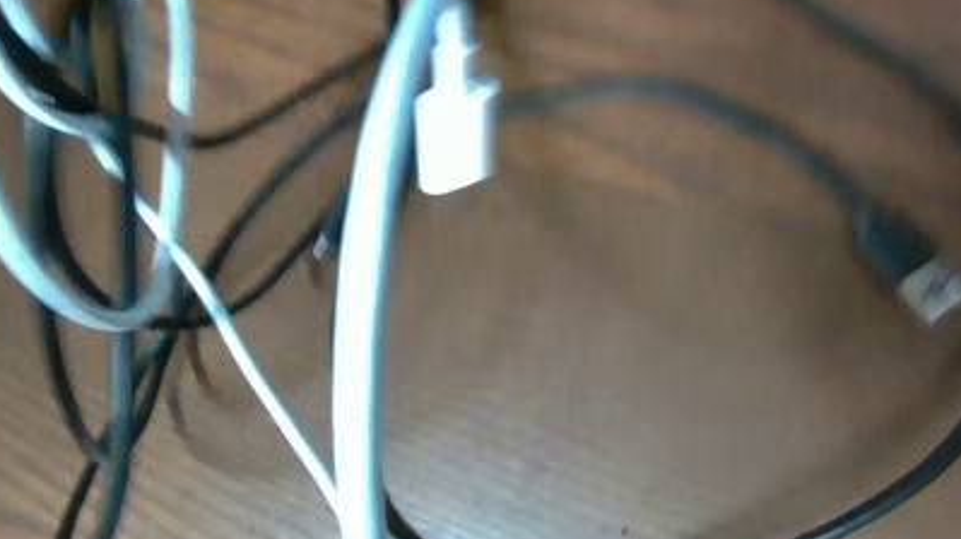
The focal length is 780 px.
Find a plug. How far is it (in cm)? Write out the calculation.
Position in the image: (928, 282)
Edge pixels: (860, 211), (952, 309)
Size in pixels = sqrt((952 - 860)^2 + (309 - 211)^2) = 134 px
Physical size ≈ 3.4 cm
Depth = focal length * physical size / size in pixels = 780 * 3.4 / 134 = 19.8 cm
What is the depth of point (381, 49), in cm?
27.6
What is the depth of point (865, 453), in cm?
20.6
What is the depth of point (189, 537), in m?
0.28
